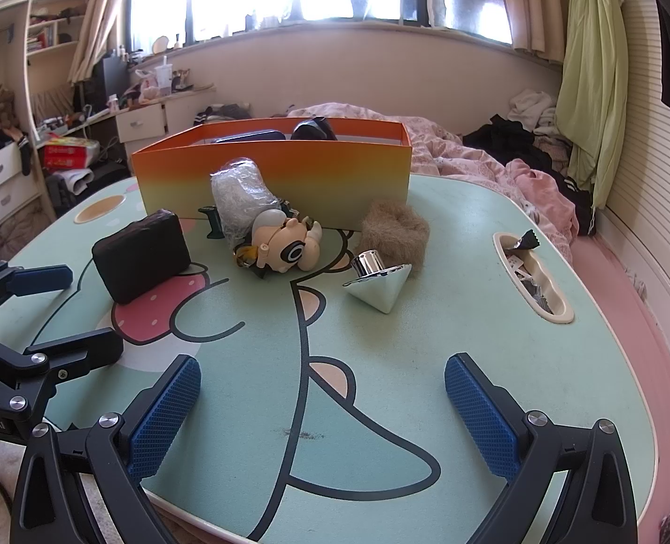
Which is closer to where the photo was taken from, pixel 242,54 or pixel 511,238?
pixel 511,238
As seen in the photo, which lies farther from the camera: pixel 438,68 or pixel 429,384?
pixel 438,68
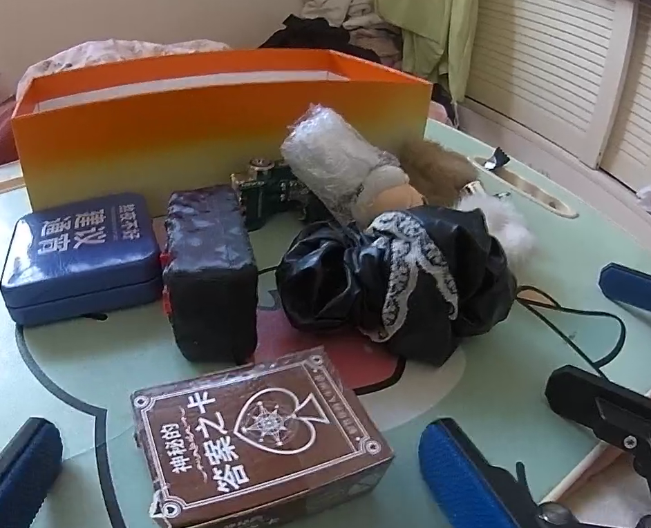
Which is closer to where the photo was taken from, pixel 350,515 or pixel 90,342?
pixel 350,515
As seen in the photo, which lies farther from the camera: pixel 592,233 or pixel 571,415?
pixel 592,233
